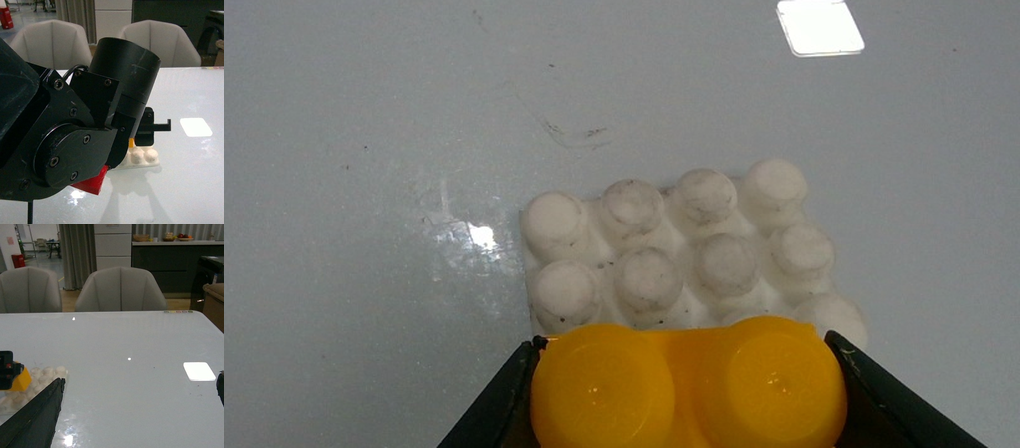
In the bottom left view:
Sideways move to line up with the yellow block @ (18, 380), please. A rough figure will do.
20 cm left or so.
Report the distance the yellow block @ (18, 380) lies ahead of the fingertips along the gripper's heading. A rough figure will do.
Looks like 20 cm.
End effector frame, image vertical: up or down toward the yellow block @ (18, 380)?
Down from the camera's view.
